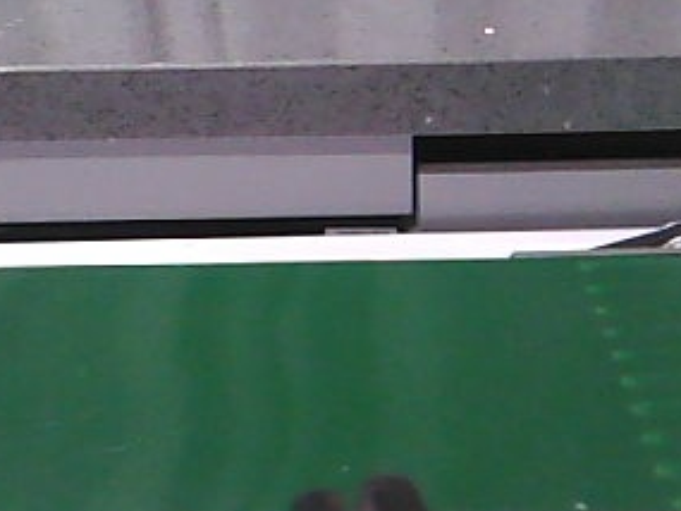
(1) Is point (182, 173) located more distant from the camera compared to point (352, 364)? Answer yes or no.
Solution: Yes.
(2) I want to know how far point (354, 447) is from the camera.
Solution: 32.6 centimeters.
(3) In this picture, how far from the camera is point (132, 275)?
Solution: 42.4 centimeters.
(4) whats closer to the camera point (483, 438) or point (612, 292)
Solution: Point (483, 438).
